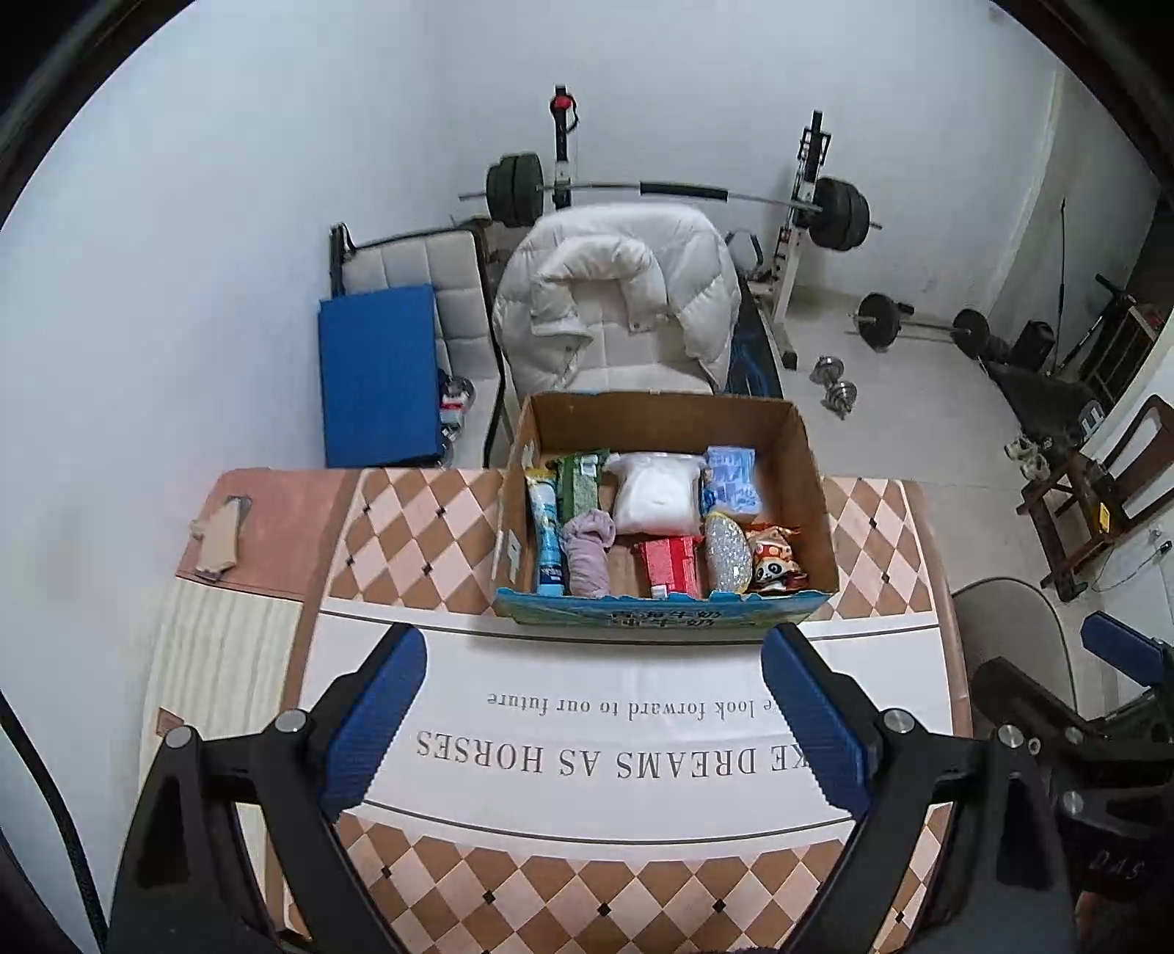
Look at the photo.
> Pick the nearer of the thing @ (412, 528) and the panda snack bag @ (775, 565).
The panda snack bag
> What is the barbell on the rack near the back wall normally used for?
It is normally used for weightlifting and strength training.
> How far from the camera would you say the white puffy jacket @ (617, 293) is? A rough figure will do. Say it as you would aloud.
Thirty-nine inches
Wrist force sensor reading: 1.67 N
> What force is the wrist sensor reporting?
1.67 N
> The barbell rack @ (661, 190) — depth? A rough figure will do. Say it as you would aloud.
Fifty-five inches
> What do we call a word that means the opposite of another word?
A word with the opposite meaning is called an antonym.
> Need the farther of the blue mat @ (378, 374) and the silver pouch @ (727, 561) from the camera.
The blue mat
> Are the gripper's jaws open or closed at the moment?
The gripper is open, with a wide gap between its blue pads.
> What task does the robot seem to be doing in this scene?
It seems to be packing items into a box on the table or picking them out of it.
